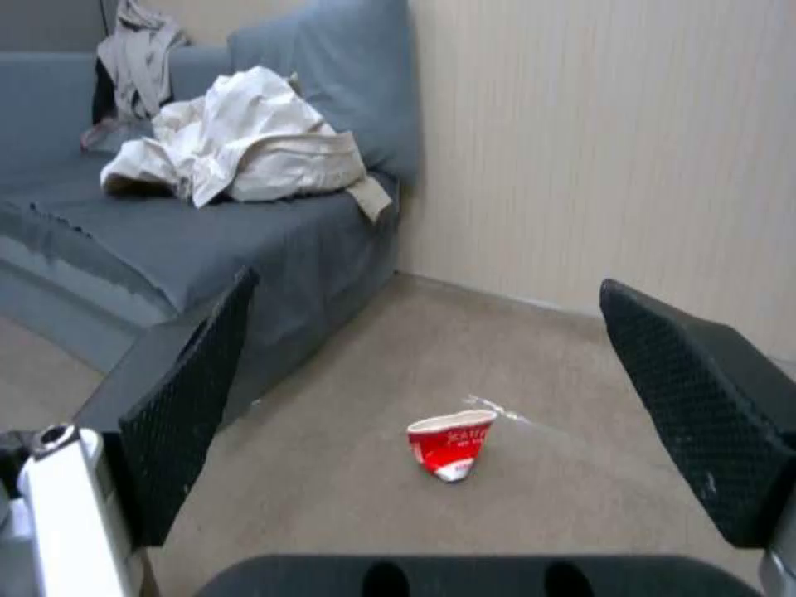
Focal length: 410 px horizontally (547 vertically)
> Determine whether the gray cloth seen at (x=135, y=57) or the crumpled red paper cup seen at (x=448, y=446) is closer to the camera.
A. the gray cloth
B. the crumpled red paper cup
B
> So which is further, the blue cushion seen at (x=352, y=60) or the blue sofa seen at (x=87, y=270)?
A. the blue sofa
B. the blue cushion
B
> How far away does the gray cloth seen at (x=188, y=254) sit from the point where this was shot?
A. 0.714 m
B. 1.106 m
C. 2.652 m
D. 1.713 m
A
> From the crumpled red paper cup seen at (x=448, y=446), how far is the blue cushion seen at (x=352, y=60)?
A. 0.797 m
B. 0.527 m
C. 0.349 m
A
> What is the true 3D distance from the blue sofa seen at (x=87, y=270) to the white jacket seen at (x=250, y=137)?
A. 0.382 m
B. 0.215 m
A
